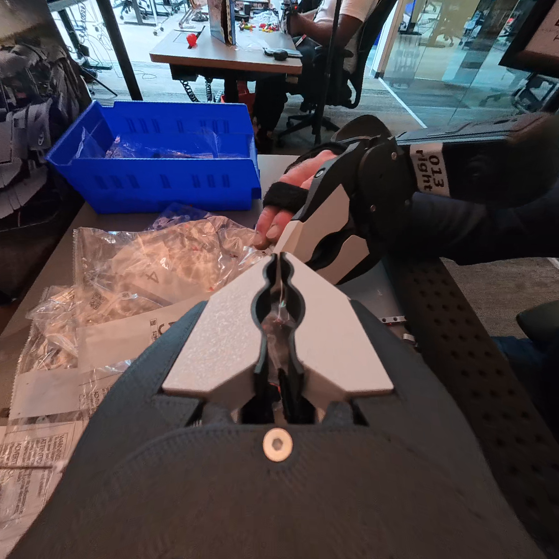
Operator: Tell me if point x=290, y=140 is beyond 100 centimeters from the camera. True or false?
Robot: True.
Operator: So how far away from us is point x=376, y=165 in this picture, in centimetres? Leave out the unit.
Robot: 17.0
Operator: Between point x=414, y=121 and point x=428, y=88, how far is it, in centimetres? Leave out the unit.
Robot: 127.9
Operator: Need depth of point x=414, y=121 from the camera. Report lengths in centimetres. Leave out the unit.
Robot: 258.1
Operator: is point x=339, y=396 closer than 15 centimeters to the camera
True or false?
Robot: True.
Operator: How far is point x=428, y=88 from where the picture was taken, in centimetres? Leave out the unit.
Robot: 325.9
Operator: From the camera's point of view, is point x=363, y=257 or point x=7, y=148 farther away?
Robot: point x=7, y=148
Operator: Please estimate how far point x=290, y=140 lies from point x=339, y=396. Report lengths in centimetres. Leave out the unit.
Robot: 234.4
